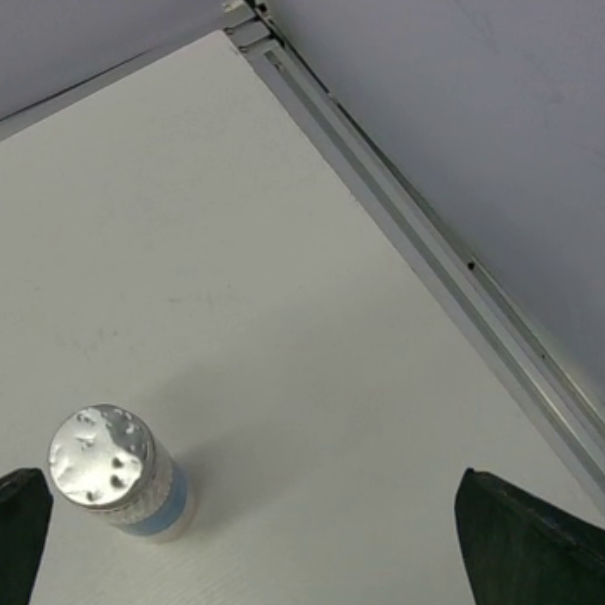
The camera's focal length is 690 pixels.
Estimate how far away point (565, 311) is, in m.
0.527
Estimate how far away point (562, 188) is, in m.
0.462
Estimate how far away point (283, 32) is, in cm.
70.2
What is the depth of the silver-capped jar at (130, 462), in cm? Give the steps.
Real size ≈ 5.4 cm
Edges: (101, 517), (148, 430)
Size in pixels = √((148 − 101)² + (517 − 430)²) = 99 px
Depth = focal length × real size ÷ size in pixels = 690 × 5.4 ÷ 99 = 37.6 cm
